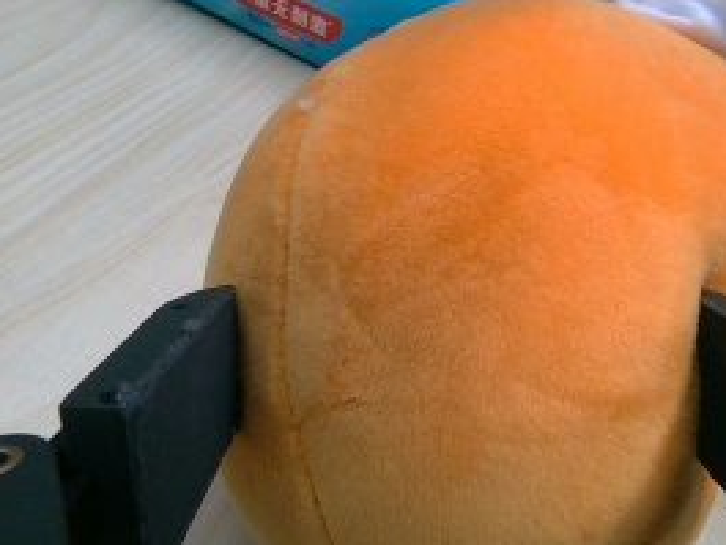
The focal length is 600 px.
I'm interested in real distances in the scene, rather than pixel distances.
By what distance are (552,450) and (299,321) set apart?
0.113ft

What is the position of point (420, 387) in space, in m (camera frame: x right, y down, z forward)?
(0.007, 0.014, 0.070)

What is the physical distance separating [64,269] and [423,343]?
144mm

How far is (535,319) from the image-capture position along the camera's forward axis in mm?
70

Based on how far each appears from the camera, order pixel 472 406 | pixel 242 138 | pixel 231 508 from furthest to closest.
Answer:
pixel 242 138 → pixel 231 508 → pixel 472 406

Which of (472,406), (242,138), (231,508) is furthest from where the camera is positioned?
(242,138)

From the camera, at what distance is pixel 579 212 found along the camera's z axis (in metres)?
0.07

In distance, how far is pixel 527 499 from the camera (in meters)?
0.07

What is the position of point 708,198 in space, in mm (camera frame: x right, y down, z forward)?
(48, -10, 80)

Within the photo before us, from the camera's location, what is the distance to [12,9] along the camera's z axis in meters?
0.27

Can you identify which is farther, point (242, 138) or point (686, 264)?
point (242, 138)

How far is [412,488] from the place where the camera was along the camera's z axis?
7.0cm

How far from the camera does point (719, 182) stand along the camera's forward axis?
0.269 feet

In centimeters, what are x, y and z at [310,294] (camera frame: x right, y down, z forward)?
(-0.6, 0.3, 7.6)

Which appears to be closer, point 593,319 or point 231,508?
point 593,319

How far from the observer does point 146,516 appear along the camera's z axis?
63 millimetres

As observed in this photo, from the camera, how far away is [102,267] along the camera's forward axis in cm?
18.2

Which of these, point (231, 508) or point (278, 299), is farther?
point (231, 508)

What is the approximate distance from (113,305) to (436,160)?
0.13 m

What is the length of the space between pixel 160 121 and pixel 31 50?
0.07 m

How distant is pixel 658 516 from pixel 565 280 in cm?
3.4

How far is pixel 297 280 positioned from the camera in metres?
0.08

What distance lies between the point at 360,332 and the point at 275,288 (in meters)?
0.01
